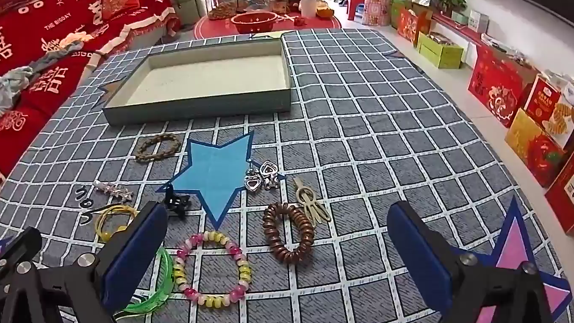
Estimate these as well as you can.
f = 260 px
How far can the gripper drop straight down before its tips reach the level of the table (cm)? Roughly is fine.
The tool tip's height over the table is 10 cm.
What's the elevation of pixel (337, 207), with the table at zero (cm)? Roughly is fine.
Pixel (337, 207) is 0 cm above the table.
